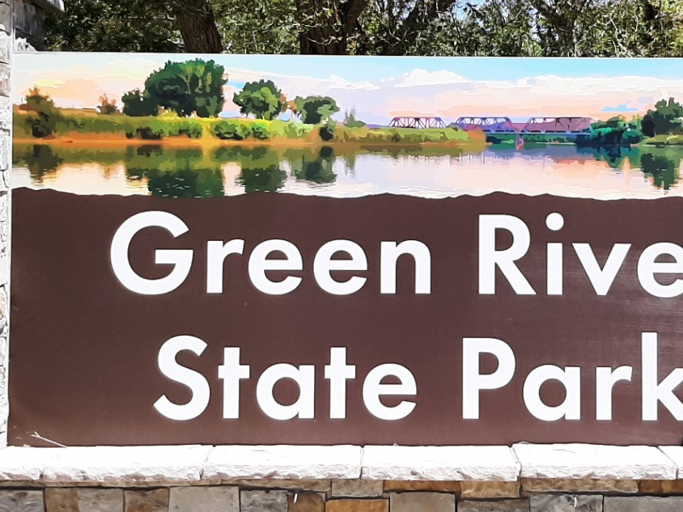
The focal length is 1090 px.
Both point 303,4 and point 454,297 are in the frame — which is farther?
point 303,4

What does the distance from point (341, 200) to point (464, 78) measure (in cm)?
82

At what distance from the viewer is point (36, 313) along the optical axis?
5214 millimetres

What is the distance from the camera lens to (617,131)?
199 inches

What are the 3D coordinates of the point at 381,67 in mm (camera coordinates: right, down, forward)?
(191, -897, 5130)

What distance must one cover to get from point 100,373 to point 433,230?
1.67 m

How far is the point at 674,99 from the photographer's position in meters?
5.05

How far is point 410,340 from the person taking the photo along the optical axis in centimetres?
514

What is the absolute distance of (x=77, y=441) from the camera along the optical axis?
205 inches

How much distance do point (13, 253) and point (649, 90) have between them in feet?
10.1

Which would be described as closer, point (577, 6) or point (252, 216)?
point (252, 216)

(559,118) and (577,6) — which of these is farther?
(577,6)

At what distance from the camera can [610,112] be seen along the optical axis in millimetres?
5065

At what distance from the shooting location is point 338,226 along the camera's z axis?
5132 mm

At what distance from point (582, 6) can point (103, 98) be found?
3795mm

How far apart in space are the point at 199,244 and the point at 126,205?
388 mm

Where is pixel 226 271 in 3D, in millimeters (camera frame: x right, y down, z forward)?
(-533, 65, 5157)

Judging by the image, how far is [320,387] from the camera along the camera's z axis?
16.9 ft

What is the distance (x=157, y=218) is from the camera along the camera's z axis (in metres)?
5.16

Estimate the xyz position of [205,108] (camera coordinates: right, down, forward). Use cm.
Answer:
(-64, -70, 514)

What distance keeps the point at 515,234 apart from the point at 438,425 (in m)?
0.96
